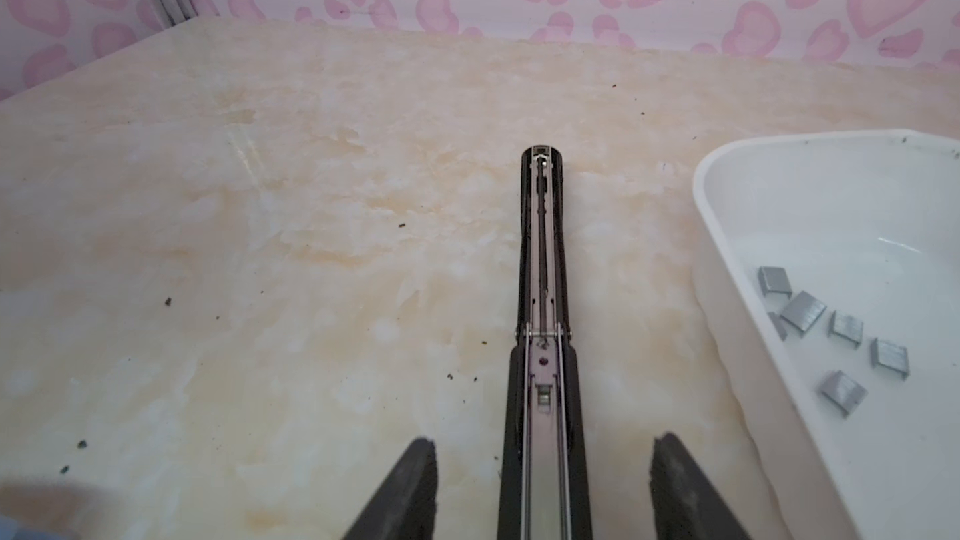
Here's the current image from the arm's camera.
If the gripper were to line up with the staples at pixel (x=845, y=326), would it shift left or right?
=> right
Distance of the staples at pixel (x=845, y=326) from the lens? Report lengths in cm.
=> about 22.2 centimeters
